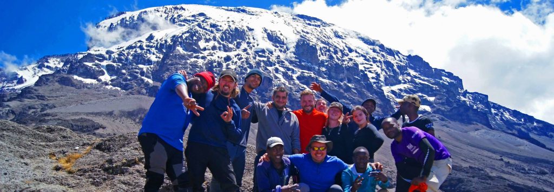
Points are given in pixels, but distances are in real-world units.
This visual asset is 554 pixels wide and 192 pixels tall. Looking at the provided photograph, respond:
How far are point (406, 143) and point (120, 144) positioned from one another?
25.5ft

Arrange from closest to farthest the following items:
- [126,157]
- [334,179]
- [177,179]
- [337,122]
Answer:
[177,179] → [334,179] → [337,122] → [126,157]

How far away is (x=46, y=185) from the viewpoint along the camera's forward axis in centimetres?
651

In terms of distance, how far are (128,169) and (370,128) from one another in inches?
202

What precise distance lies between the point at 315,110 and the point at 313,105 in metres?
0.17

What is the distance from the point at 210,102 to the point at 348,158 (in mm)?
2753

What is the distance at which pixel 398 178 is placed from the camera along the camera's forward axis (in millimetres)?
6129

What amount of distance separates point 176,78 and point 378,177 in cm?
337

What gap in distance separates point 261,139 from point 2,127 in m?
10.2

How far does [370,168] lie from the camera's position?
5938 millimetres

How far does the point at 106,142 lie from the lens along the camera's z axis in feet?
34.7

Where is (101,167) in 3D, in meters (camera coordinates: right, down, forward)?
(-3.81, 1.56, 8.13)

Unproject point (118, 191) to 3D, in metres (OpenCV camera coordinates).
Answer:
(-3.02, 1.81, 7.09)

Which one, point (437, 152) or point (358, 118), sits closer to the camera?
point (437, 152)

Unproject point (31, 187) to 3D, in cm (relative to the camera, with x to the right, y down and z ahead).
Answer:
(-409, 153, 621)

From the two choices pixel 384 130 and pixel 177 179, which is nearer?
pixel 177 179

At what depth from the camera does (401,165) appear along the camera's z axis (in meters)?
5.99

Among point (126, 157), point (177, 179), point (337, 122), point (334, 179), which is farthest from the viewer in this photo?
point (126, 157)

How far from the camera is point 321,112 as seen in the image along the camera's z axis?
23.6ft

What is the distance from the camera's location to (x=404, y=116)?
25.8 ft

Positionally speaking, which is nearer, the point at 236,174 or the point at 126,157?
the point at 236,174

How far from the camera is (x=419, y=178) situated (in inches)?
215

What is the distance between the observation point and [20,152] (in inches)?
382
